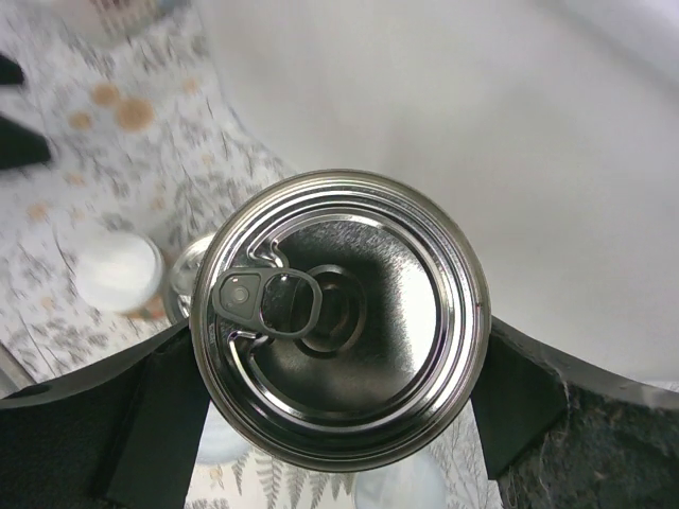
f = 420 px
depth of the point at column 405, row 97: 0.215 metres
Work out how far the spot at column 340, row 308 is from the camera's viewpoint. 0.121 metres
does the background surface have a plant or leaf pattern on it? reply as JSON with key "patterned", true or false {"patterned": true}
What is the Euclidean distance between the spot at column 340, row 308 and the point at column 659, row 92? 0.120 metres
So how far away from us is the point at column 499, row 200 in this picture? 0.225 metres
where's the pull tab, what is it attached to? The pull tab is on the round lid of the can.
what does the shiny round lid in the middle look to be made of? It looks to be made of metal.
